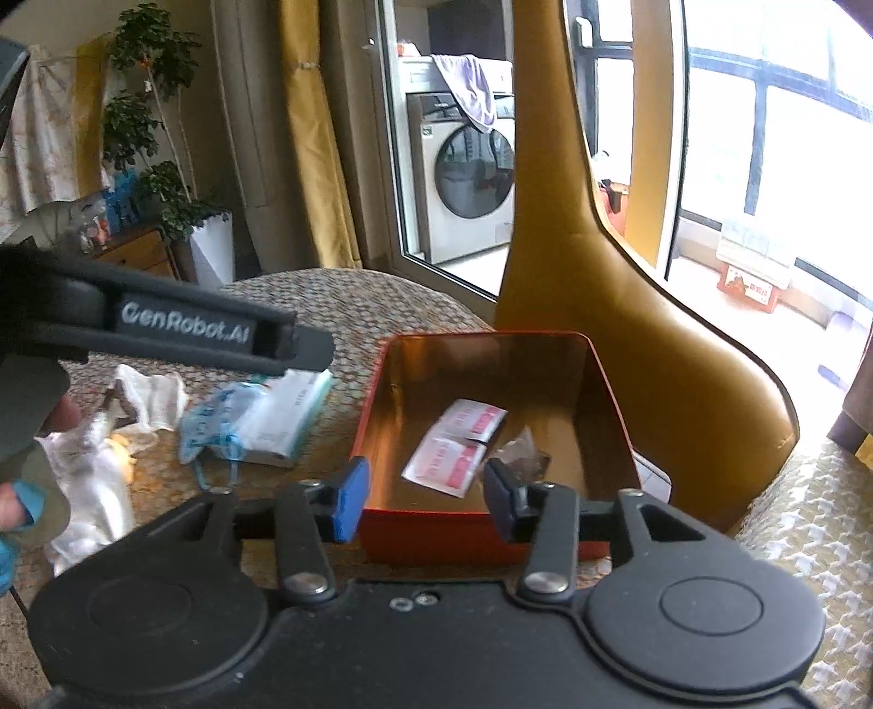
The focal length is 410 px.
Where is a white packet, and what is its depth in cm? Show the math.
Position in the image: (443, 463)
Edge pixels: (415, 451), (474, 473)
Apparent span = √((474 - 415)² + (473 - 451)²) = 63 px
Physical span ≈ 4.8 cm
Distance from the camera = focal length · physical span / apparent span = 410 · 4.8 / 63 = 31.2 cm
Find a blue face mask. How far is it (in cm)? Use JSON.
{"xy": [204, 427], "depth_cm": 33.7}
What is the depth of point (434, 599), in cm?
5.5
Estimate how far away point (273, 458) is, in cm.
31.3
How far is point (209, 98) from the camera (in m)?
1.266
